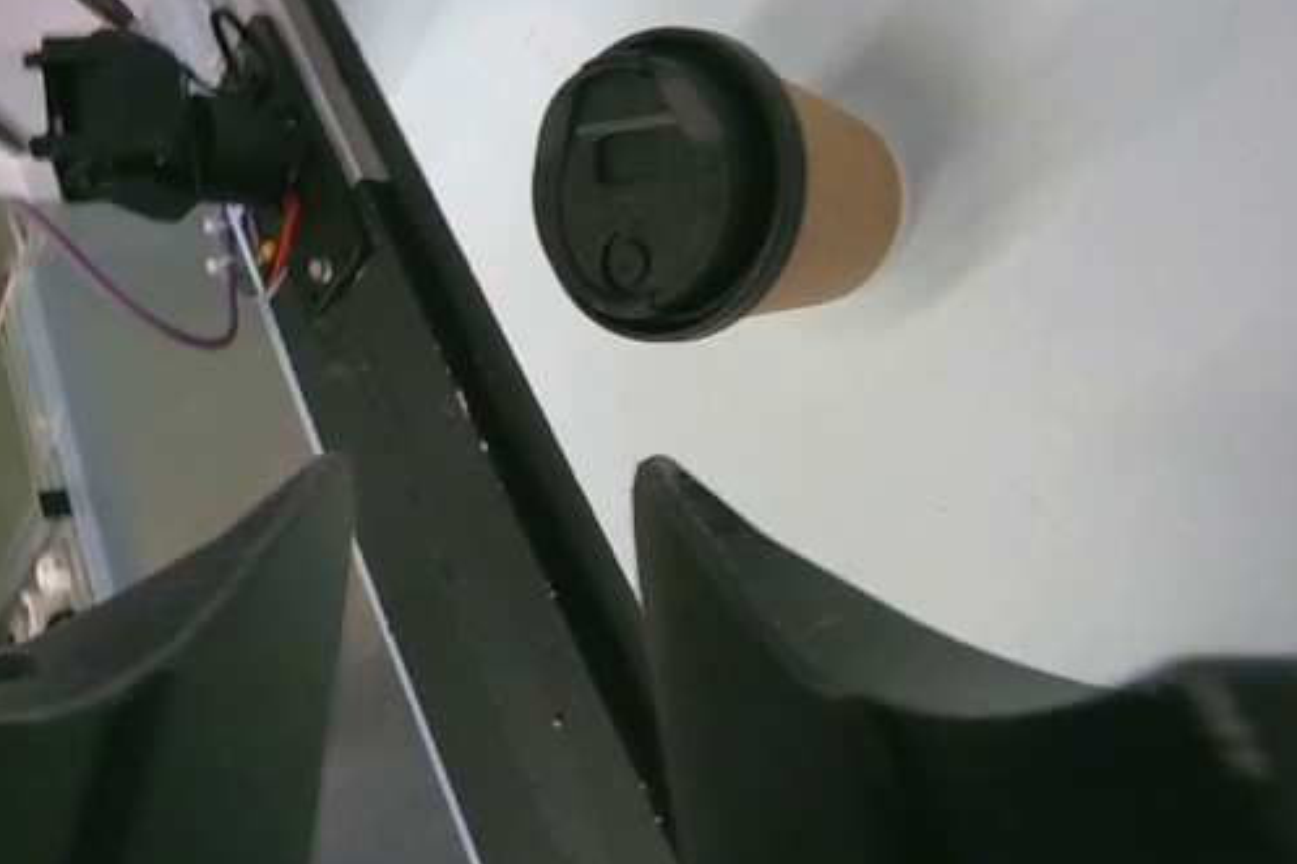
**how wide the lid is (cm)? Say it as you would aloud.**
Eight centimetres

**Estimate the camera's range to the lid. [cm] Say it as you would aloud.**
Twenty-eight centimetres

